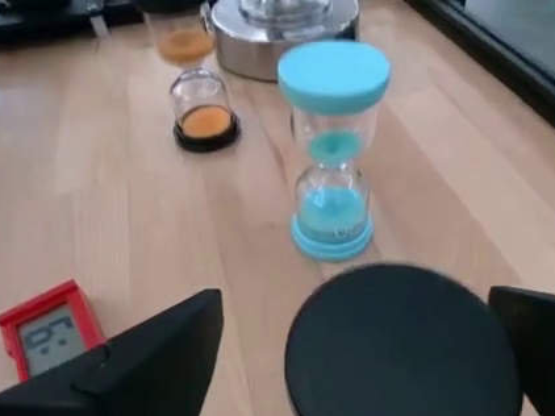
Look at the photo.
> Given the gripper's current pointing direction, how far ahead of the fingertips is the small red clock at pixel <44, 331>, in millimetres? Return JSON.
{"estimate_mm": 65}
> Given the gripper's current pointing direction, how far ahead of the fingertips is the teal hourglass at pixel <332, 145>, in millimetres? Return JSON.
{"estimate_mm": 92}
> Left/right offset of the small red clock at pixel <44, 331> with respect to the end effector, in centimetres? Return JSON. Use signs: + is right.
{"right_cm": -13}
